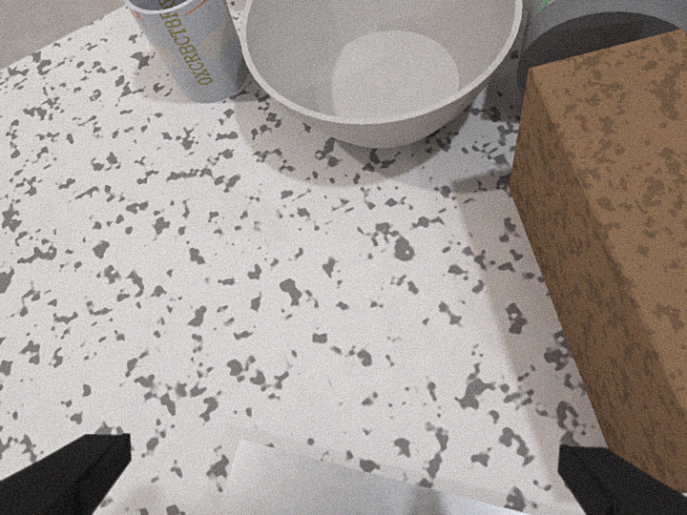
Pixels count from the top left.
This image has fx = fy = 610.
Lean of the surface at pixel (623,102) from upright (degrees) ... 90
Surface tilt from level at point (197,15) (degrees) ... 90
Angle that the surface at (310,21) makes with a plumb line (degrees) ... 29
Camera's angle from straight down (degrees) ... 27
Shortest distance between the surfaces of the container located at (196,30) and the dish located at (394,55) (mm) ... 13
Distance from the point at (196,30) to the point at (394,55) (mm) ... 99
